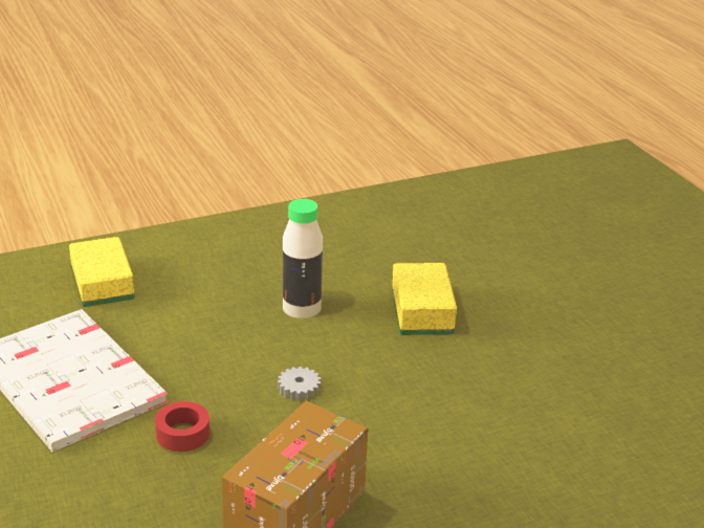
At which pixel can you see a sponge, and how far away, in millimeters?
[102, 271], 1236 millimeters

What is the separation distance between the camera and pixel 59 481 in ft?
3.289

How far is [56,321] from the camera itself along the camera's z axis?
46.86 inches

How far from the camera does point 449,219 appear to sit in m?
1.424

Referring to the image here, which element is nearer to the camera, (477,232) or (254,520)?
(254,520)

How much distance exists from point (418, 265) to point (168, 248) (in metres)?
0.303

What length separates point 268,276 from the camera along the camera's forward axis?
1.299 metres

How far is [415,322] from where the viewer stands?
3.936 ft

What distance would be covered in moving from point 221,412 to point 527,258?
1.473 ft

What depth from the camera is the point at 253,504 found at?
35.49 inches

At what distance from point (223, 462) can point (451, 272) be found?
40.6 cm

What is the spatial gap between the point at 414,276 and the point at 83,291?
359mm

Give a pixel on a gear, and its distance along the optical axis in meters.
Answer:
[299, 383], 1.115 meters

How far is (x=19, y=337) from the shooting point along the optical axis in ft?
3.815

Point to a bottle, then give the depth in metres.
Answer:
(302, 261), 1.191 metres

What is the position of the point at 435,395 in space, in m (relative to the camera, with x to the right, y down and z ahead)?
(0.082, 0.130, 1.123)

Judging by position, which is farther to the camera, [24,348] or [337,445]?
[24,348]

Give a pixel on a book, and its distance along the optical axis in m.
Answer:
[68, 378], 1.109 m

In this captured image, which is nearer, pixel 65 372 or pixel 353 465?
pixel 353 465

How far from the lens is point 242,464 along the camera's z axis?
92.1cm

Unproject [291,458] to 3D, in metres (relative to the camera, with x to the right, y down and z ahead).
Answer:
(-0.049, 0.159, 0.929)
